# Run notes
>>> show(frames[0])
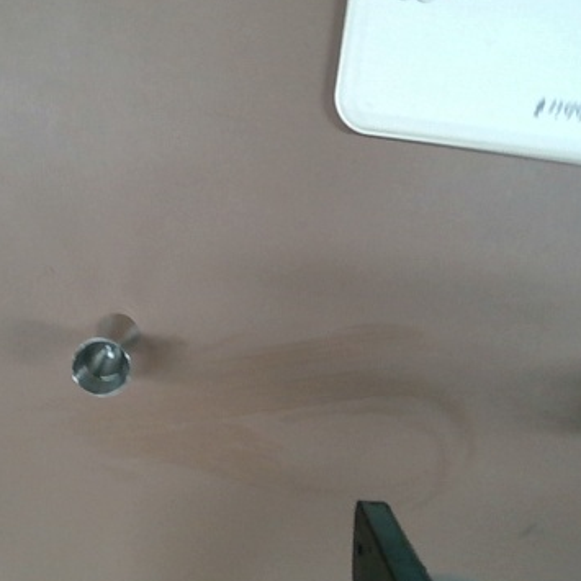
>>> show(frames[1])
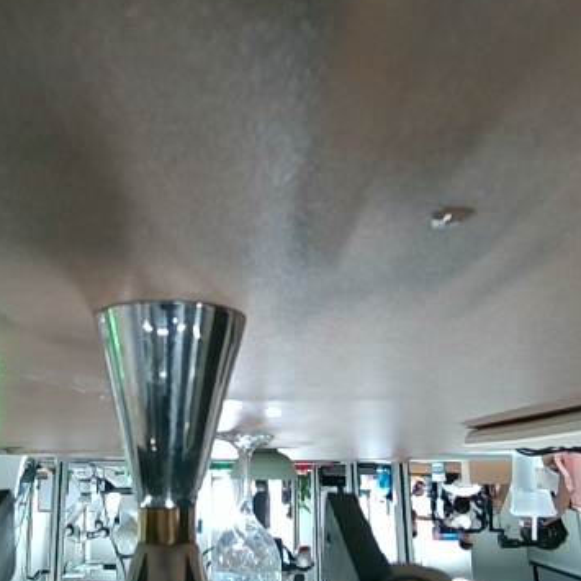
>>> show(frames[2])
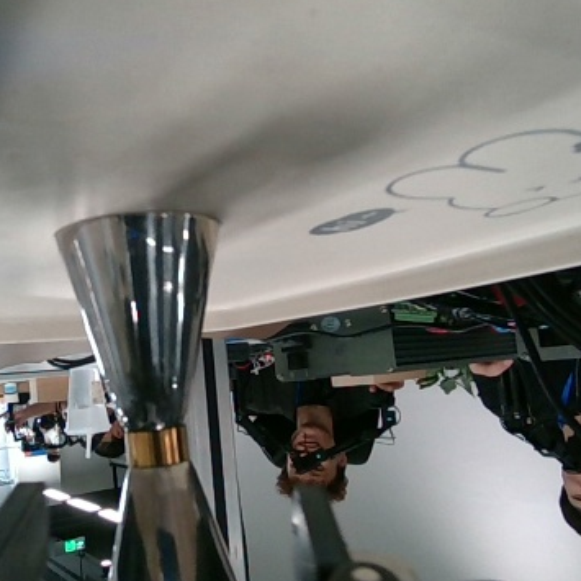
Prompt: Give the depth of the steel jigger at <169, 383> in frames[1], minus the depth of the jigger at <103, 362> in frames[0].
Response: -361 mm

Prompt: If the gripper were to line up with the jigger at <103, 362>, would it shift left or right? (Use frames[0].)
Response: left

